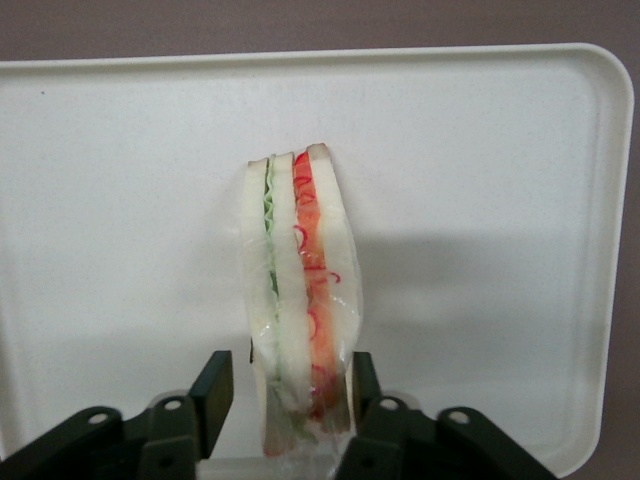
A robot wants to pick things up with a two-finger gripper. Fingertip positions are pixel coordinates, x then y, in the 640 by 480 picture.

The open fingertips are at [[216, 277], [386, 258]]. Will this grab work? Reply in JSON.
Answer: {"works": true}

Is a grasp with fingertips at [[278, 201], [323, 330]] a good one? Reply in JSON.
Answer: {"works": false, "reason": "finger_hits_object"}

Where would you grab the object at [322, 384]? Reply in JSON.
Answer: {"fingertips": [[224, 296], [381, 275]]}

